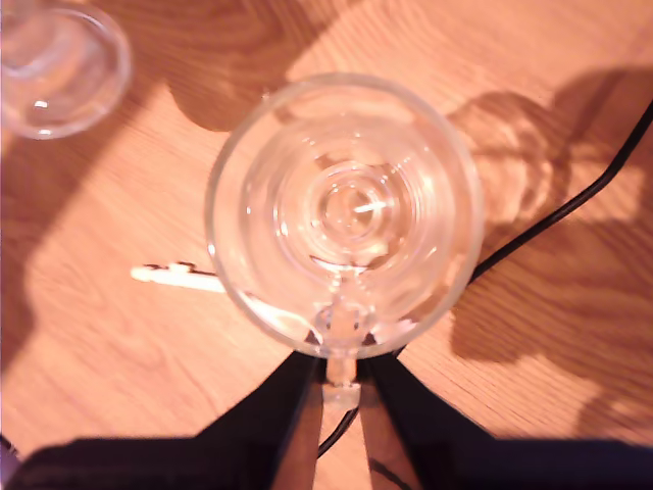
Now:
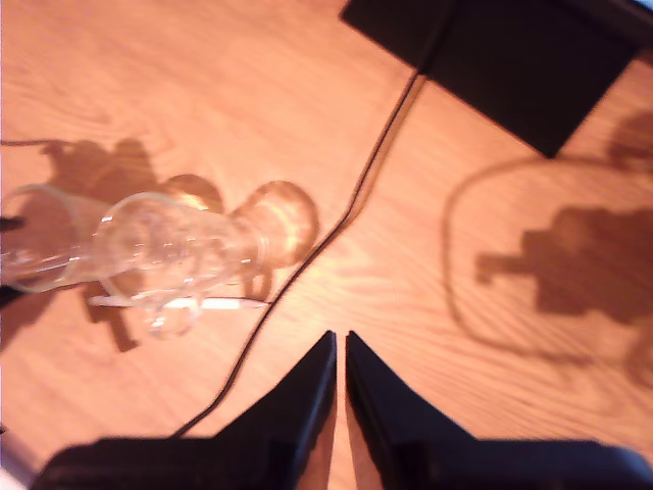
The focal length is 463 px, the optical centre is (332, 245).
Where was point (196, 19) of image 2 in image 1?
out of view
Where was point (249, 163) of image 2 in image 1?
[407, 74]
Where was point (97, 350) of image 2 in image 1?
[138, 346]
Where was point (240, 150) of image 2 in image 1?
[393, 50]
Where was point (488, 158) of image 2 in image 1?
out of view
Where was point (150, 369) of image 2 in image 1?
[216, 383]
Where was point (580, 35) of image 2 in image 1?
out of view
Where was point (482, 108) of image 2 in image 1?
out of view
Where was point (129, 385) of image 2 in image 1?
[183, 402]
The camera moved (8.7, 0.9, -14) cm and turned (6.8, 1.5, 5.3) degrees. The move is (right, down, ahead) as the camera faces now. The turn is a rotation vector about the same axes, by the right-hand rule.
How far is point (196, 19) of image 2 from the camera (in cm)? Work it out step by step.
In image 1: out of view, so can't triangulate
Depth by eye ≈ 37.2 cm
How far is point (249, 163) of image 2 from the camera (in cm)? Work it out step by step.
In image 1: (407, 74)
Lens distortion: small
Corrected for the turn = (407, 74) rotated by (-6.8, -1.5, -5.3) degrees = (379, 129)
Parallax in x = 379 − 249 = 130 px
Pixels from centre = 379 − 332 = 47 px
Depth = (focal length × move right − pixels from centre × move ahead) ÷ parallax = (463 × 8.7 − 47 × (-14)) ÷ 130 = (4028.1 − (-658)) ÷ 130 = 4686.1 ÷ 130 = 36.0 cm
